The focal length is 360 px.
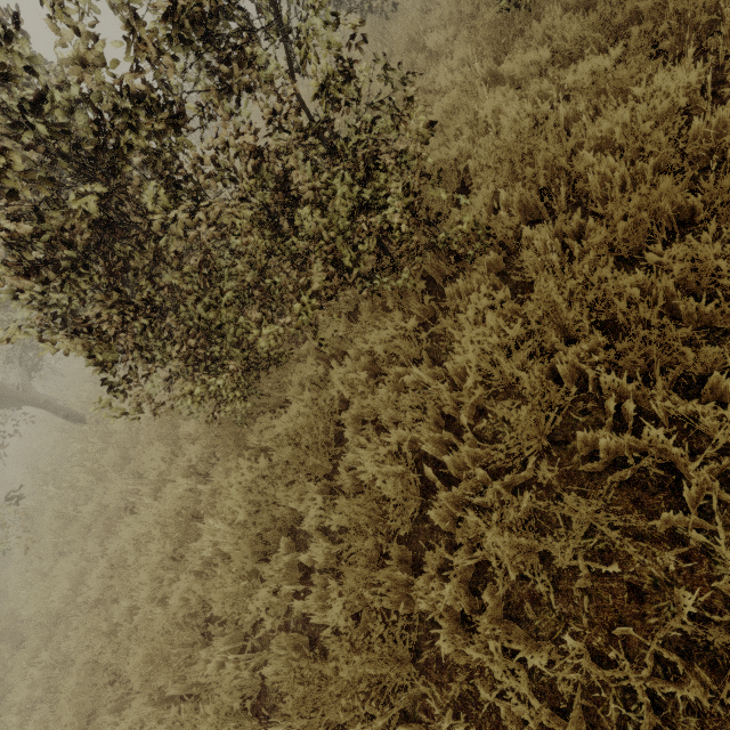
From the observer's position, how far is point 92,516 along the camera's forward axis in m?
6.93

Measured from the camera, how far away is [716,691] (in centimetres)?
176

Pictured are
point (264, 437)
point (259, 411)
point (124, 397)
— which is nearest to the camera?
point (124, 397)

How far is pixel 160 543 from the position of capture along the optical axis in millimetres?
4766

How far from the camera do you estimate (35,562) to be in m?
7.52

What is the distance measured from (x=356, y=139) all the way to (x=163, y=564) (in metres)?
5.27

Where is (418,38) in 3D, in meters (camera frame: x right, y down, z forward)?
(0.99, -6.11, 6.82)

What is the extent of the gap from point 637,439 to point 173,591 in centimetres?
509

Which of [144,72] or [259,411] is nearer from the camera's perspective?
[144,72]

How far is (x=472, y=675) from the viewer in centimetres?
247

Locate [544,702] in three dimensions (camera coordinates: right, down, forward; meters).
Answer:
(1.07, 2.01, 2.17)

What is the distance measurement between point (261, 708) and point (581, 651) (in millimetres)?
2925

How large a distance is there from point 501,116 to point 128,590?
7654 millimetres

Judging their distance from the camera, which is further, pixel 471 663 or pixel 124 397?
pixel 124 397

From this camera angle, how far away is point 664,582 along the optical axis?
82.8 inches

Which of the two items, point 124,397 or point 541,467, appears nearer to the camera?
point 541,467

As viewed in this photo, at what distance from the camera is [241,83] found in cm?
221

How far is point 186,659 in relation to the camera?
3.72 m

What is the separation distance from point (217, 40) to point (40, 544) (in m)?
9.96

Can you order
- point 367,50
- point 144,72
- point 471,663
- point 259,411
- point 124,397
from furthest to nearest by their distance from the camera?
point 367,50, point 259,411, point 124,397, point 471,663, point 144,72

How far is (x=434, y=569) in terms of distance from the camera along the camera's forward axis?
8.91ft

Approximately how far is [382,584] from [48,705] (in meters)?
6.12

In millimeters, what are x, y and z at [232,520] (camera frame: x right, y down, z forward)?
(-1590, 1863, 4367)
